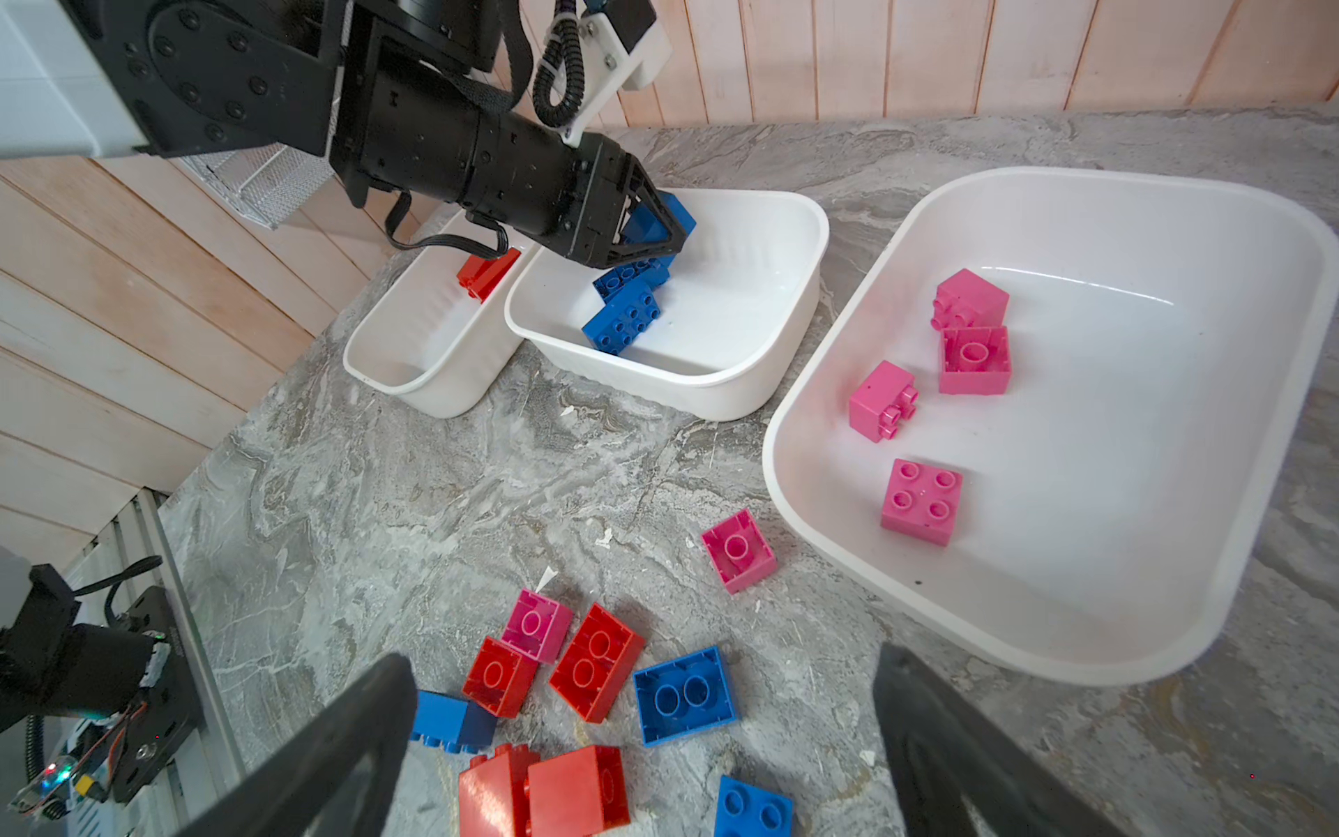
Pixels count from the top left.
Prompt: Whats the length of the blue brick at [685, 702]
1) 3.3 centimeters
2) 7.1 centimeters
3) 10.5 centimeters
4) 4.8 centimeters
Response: 4

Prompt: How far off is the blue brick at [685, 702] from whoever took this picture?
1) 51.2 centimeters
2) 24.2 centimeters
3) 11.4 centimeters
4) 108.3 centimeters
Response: 2

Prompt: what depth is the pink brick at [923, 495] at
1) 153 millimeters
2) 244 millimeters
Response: 2

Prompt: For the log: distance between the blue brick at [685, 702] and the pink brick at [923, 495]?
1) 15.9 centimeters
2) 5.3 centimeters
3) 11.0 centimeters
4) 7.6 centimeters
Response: 1

